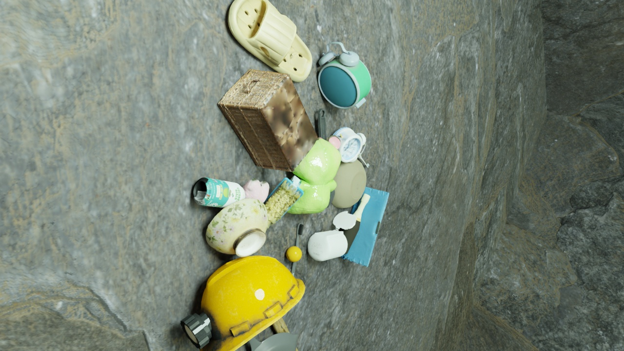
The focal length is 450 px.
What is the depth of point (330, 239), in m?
1.198
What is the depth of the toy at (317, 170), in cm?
108.1
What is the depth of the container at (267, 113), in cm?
92.9
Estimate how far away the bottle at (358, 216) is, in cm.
131.2
